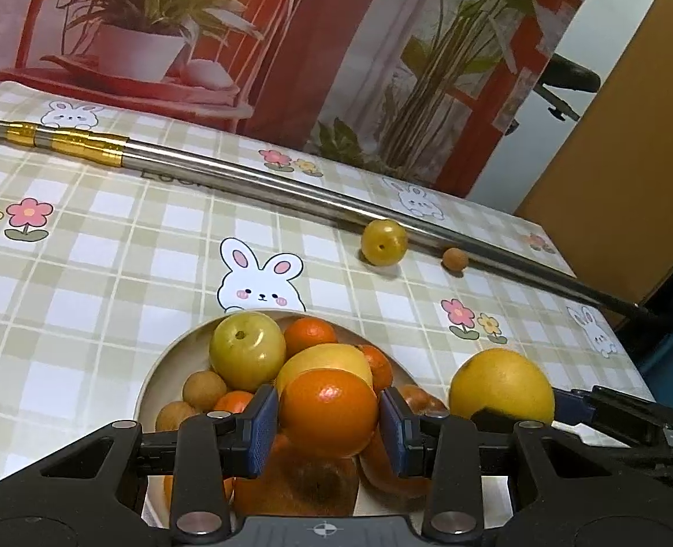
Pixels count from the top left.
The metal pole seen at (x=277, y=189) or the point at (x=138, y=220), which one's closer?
The point at (x=138, y=220) is closer.

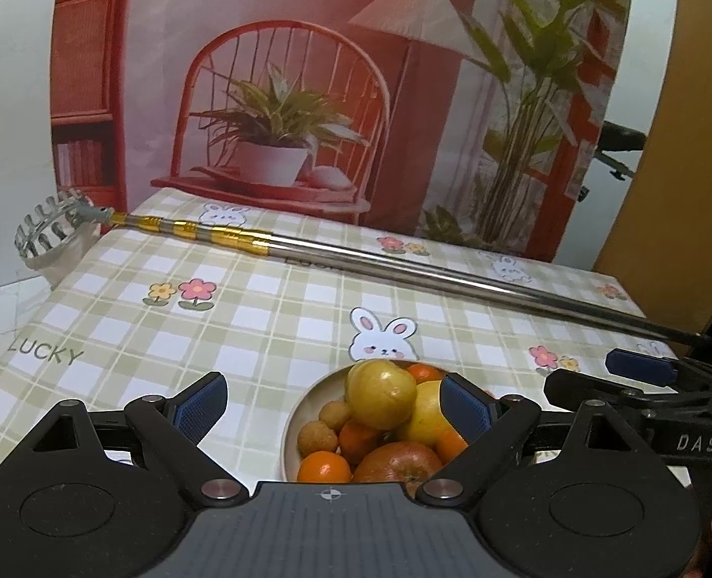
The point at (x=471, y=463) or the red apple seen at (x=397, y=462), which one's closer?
The point at (x=471, y=463) is closer.

